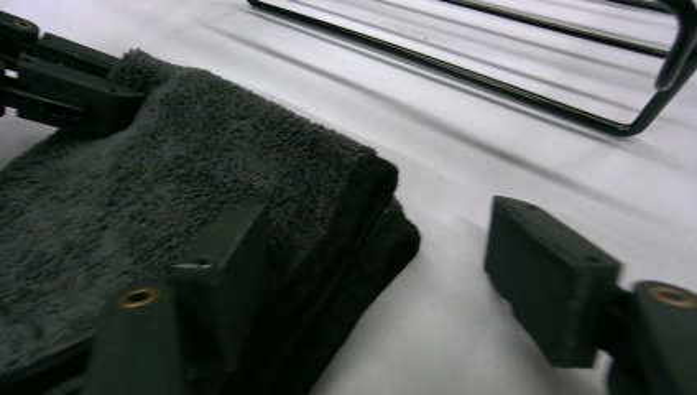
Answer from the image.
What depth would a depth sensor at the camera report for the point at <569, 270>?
2.5 inches
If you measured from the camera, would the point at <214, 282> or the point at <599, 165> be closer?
the point at <214, 282>
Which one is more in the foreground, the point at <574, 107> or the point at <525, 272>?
the point at <525, 272>
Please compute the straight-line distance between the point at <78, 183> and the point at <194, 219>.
2.6 inches
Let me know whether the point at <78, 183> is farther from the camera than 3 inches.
yes
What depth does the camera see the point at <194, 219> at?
3.7 inches
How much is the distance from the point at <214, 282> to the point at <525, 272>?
2.5 inches
